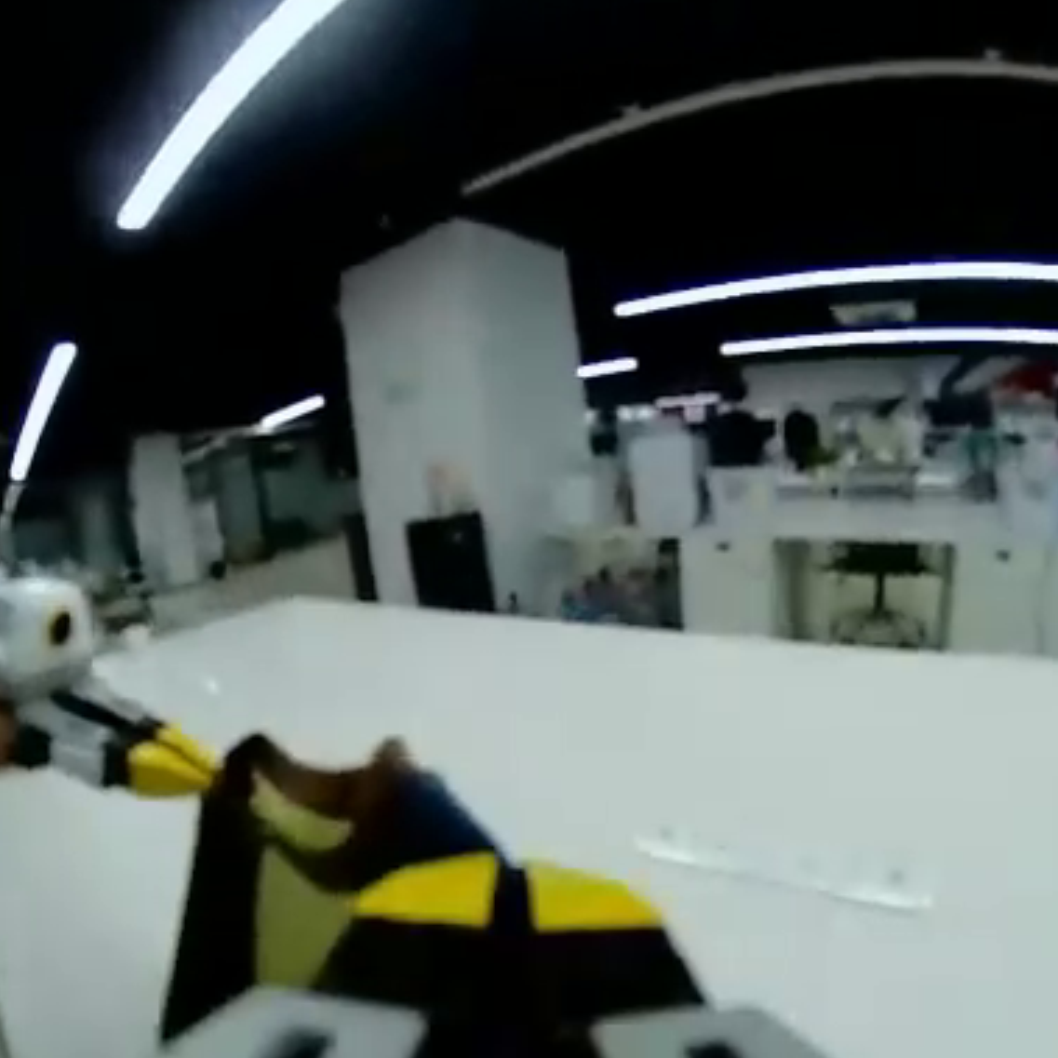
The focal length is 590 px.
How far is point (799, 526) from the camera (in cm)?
224.1
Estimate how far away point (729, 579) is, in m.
2.28
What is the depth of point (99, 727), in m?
0.27
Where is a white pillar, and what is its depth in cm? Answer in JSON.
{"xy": [456, 322], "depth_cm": 275.0}
